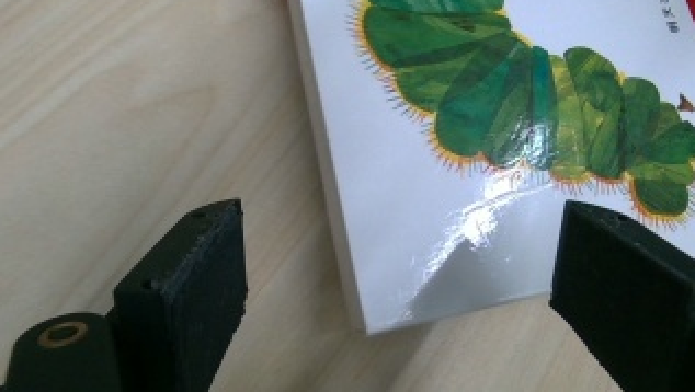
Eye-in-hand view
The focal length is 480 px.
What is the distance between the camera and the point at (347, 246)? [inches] ~4 in.
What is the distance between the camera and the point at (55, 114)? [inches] ~5 in.
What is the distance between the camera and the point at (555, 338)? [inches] ~6 in.
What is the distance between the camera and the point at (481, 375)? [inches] ~5 in.
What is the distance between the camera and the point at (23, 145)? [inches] ~5 in.
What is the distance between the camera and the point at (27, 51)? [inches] ~5 in.
